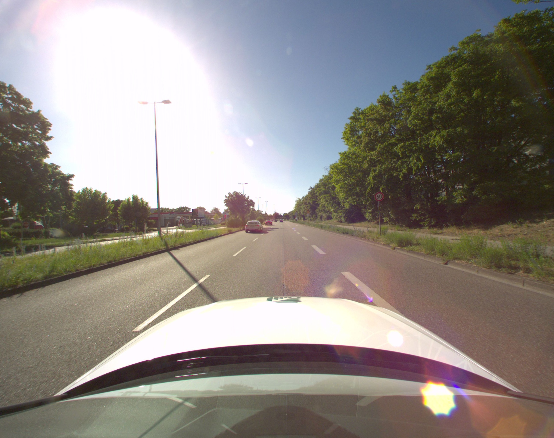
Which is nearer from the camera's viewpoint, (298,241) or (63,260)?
(63,260)

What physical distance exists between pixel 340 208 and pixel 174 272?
2920 centimetres

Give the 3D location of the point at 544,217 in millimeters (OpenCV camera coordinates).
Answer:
(11896, -25, 9355)

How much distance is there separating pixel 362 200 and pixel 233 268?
883 inches

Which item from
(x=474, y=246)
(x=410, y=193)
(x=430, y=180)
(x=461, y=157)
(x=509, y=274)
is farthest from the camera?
(x=410, y=193)

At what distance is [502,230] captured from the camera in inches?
392

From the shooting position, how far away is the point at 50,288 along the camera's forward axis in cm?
489

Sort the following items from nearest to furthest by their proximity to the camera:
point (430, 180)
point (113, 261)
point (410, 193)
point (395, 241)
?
1. point (113, 261)
2. point (395, 241)
3. point (430, 180)
4. point (410, 193)

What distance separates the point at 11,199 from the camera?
2068 centimetres

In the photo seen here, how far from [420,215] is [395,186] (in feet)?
9.20

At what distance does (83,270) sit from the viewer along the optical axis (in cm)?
614

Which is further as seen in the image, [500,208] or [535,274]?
[500,208]

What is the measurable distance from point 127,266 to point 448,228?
1655 centimetres

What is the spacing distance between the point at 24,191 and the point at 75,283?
22.1m

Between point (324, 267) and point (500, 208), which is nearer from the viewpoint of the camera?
point (324, 267)

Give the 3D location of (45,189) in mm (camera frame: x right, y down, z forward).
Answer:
(-26987, -3201, 23799)

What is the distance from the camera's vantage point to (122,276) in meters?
5.96

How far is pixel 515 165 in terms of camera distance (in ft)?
36.5

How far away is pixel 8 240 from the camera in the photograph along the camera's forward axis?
2056 centimetres

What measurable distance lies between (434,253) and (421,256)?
45 centimetres

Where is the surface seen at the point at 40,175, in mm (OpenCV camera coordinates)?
(-24224, -4173, 20928)

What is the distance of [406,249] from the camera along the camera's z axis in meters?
8.62

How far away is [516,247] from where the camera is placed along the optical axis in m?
5.93
